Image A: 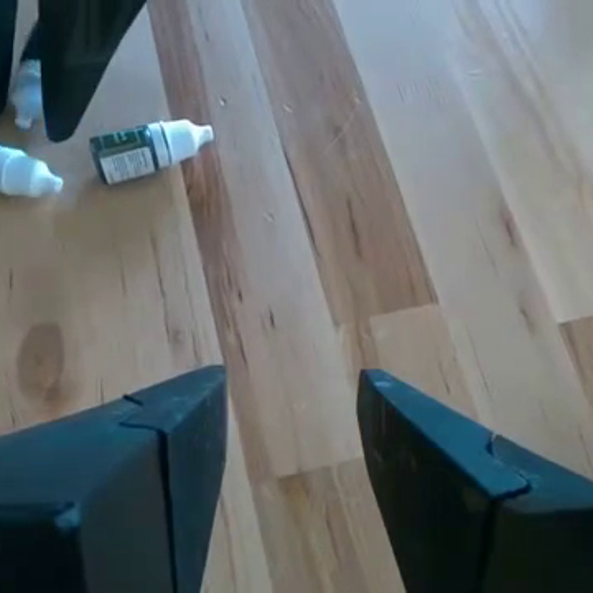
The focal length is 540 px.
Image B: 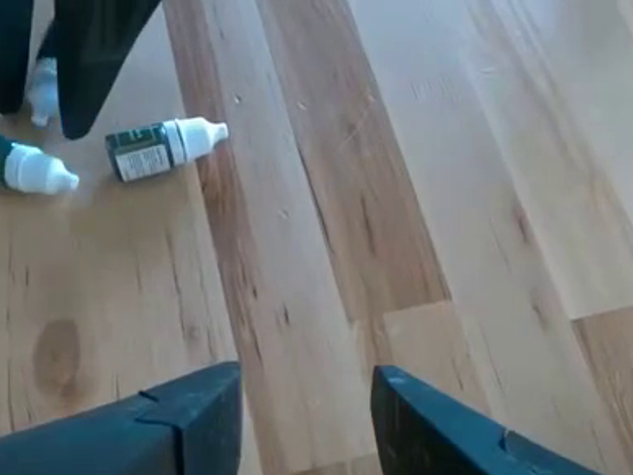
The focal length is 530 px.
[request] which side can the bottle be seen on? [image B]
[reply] left
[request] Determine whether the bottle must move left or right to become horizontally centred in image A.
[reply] right
